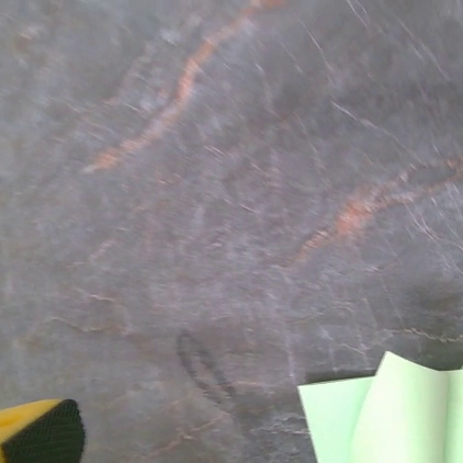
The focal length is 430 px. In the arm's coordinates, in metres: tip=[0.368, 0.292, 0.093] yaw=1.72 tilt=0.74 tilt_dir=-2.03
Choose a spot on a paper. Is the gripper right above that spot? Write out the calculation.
Paper: pixel (398, 433)
Where the gripper would land: (412, 347)
Gap right in the image ≈ -0.001 m
Gap up in the image ≈ -0.030 m
Image right, in the arm's axes = (cos(yaw), sin(yaw)) = (cos(1.72), sin(1.72)) = (-0.149, 0.989)
Image up, in the arm's axes = (-sin(yaw), cos(yaw)) = (-0.989, -0.149)
Move = gap right × image right + gap up × image up = -0.001 × (-0.149, 0.989) + (-0.030) × (-0.989, -0.149) = (0.030, 0.003) m
New position = tip + move = (0.368, 0.292) + (0.030, 0.003) = (0.398, 0.295) m
Length of the move = √(0.030² + 0.003²) = 0.030 m
Lined up (within 0.02 m)? 0.030 ≥ 0.02, so no
